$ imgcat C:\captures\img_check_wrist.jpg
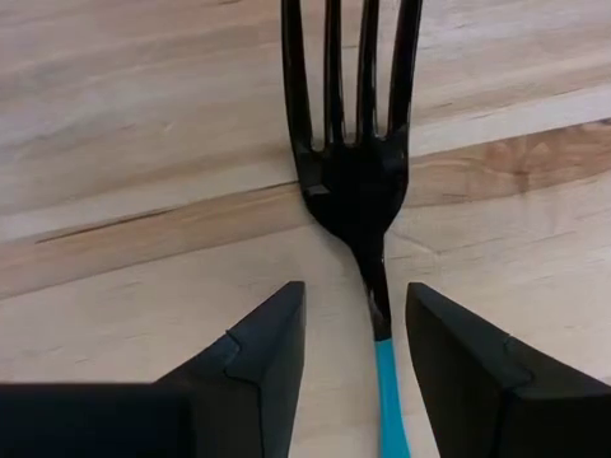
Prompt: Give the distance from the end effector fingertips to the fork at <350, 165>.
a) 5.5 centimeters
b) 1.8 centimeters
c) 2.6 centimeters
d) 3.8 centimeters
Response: d

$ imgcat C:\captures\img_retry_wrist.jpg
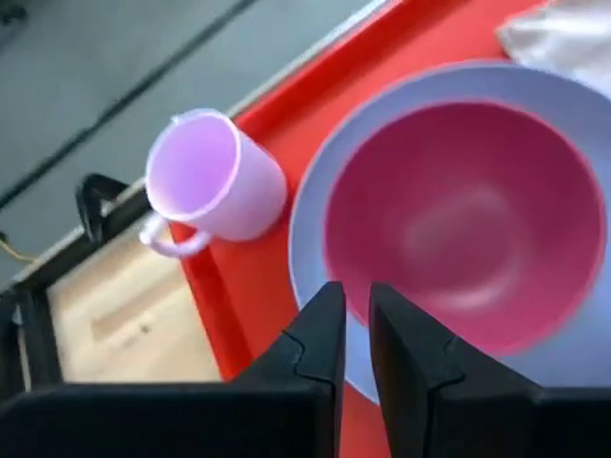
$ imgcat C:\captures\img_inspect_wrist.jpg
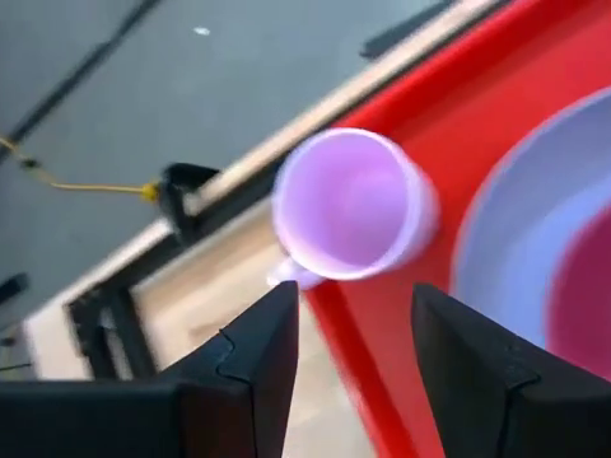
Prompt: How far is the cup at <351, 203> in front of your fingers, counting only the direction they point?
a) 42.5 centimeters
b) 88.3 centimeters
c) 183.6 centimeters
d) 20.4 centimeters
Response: d

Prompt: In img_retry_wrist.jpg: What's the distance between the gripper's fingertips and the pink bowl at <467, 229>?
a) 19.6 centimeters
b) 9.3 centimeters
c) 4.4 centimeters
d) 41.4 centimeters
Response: a

